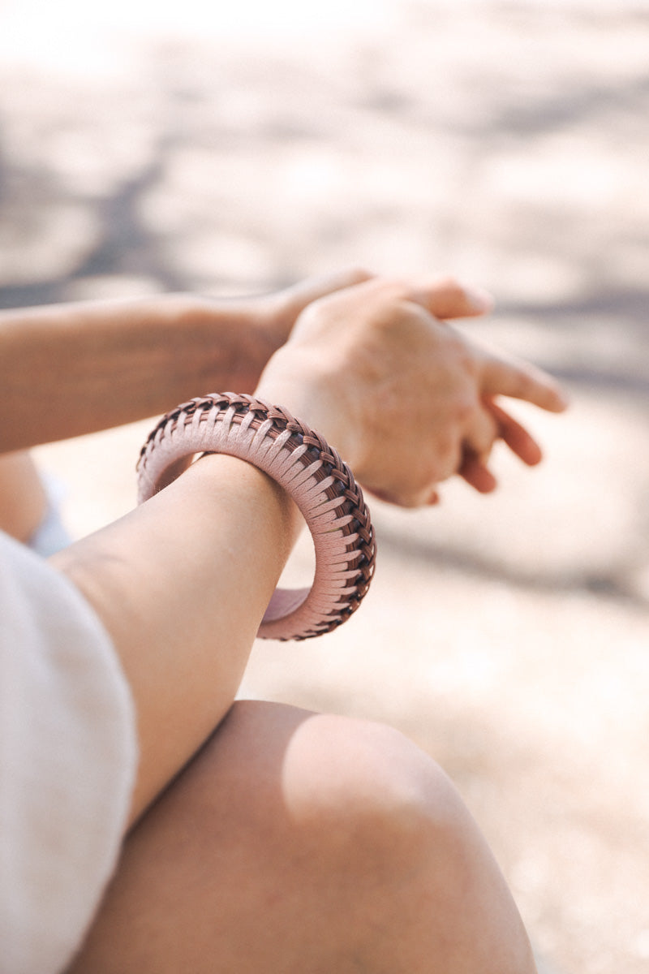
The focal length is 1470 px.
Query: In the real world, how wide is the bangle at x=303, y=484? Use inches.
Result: Approximately 3.3 inches
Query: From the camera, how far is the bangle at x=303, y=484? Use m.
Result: Approximately 0.462 meters
